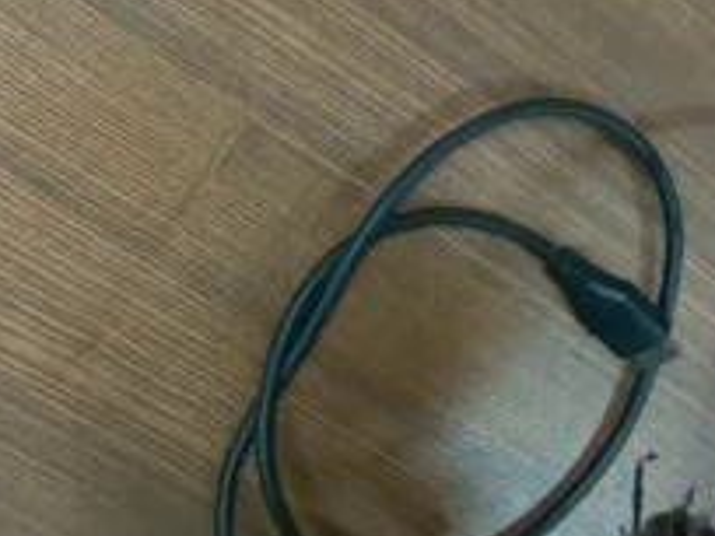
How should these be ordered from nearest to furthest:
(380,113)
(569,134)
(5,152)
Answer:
(5,152) < (380,113) < (569,134)

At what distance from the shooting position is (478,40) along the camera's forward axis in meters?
0.359

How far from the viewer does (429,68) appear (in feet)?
1.163

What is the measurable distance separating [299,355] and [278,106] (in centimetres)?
7.8

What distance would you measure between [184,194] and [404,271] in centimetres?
7.7

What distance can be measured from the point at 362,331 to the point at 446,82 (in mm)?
82

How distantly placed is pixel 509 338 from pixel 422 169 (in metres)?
0.066

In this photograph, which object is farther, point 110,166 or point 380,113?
point 380,113

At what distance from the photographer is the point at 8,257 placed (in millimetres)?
315

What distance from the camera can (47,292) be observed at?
1.055 ft

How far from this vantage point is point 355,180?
1.155 ft

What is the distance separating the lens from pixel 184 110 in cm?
32.6

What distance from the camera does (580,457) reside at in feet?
1.334

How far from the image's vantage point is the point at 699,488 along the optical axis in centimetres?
43.0

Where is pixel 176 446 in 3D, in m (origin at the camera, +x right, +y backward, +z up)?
(-0.056, -0.347, -0.054)

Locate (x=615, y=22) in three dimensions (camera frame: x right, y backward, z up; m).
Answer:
(0.083, -0.377, 0.080)

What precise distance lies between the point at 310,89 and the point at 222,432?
108mm

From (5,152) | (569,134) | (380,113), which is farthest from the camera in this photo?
(569,134)

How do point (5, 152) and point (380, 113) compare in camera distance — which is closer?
point (5, 152)

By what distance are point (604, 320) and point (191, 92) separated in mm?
163

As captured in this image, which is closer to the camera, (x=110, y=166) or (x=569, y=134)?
(x=110, y=166)

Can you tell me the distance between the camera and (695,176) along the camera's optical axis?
1.320 feet

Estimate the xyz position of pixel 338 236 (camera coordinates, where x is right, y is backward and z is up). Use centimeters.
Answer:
(-0.7, -35.4, 1.0)
